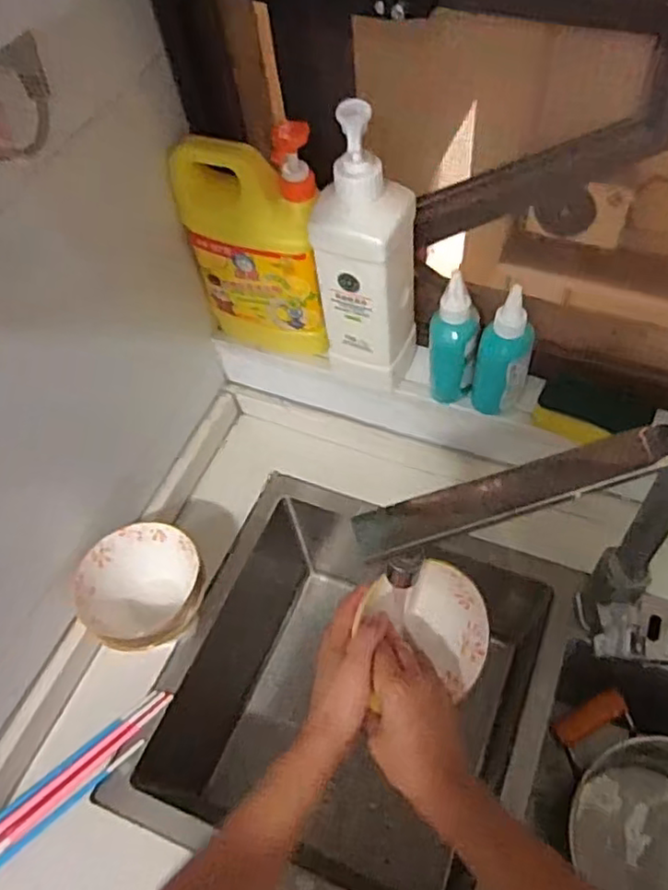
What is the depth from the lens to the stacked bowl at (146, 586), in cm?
67.4
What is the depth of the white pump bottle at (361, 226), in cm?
62.6
